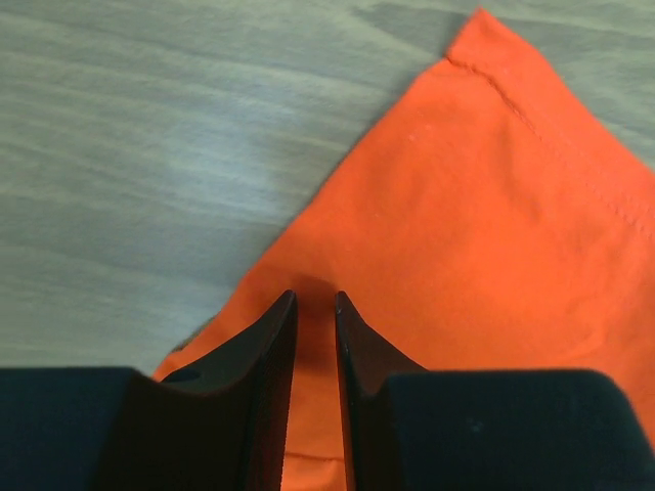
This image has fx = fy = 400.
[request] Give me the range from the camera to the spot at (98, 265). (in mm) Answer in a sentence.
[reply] The distance between the lens and the spot at (98, 265) is 147 mm.
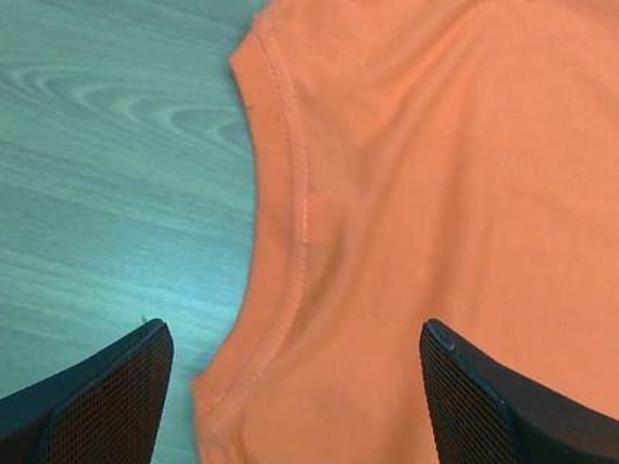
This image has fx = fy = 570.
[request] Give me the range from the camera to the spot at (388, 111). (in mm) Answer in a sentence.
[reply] The distance between the lens and the spot at (388, 111) is 319 mm.
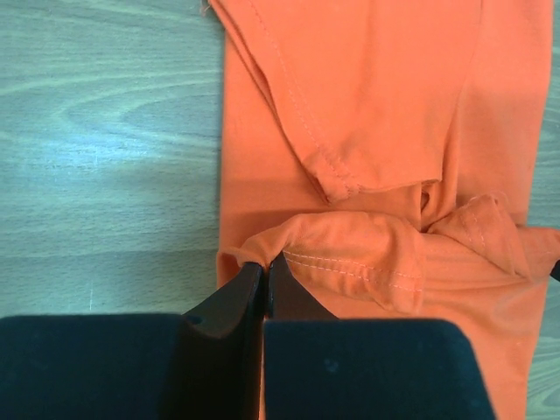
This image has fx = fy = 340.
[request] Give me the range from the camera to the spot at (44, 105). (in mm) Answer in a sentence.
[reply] The distance between the lens and the spot at (44, 105) is 151 mm.
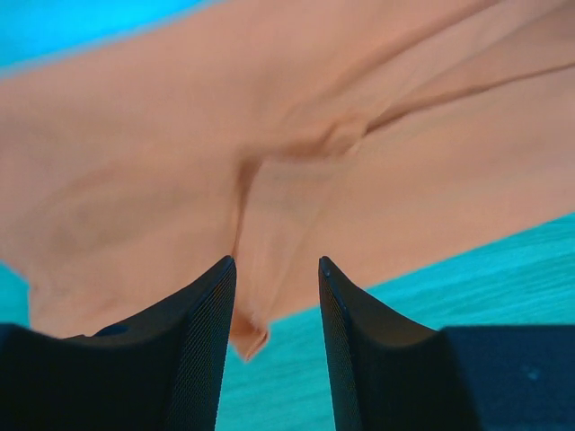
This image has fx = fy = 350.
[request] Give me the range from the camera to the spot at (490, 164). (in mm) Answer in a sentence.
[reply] The distance between the lens and the spot at (490, 164) is 256 mm.
